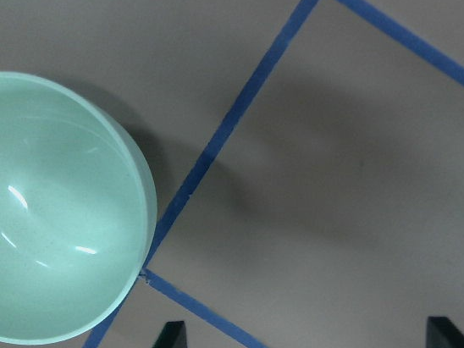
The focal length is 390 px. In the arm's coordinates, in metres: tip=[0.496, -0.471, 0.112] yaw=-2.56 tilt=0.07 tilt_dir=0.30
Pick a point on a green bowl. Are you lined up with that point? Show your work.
Green bowl: at (78, 193)
Going straight down, the gripper lands at: (303, 255)
Gap right in the image ≈ -0.150 m
Gap up in the image ≈ 0.046 m
Image right, in the arm's axes = (cos(yaw), sin(yaw)) = (cos(-2.56), sin(-2.56)) = (-0.836, -0.549)
Image up, in the arm's axes = (-sin(yaw), cos(yaw)) = (0.549, -0.836)
Move = gap right * image right + gap up * image up = -0.150 * (-0.836, -0.549) + 0.046 * (0.549, -0.836) = (0.151, 0.044) m
Target = tip + move = (0.496, -0.471) + (0.151, 0.044) = (0.647, -0.427) m
Length of the move = sqrt(0.151^2 + 0.044^2) = 0.157 m
Lined up (within 0.02 m)? 0.157 >= 0.02, so no
